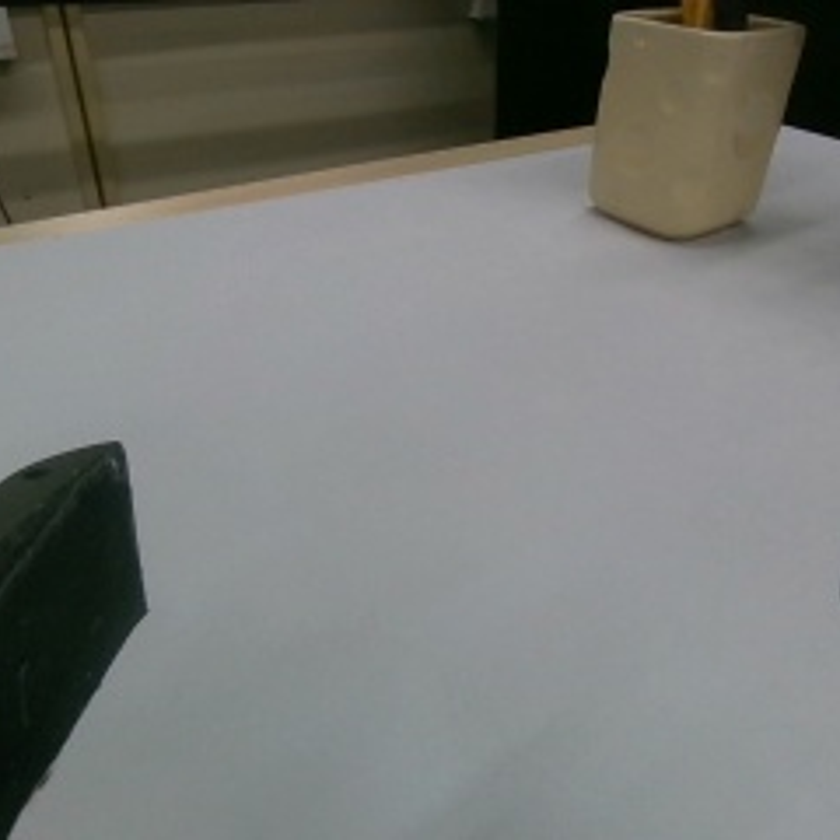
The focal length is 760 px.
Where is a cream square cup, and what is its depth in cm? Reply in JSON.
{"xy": [698, 82], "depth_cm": 37.9}
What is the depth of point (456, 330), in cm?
33.8
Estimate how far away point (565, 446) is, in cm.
27.1
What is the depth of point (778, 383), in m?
0.311
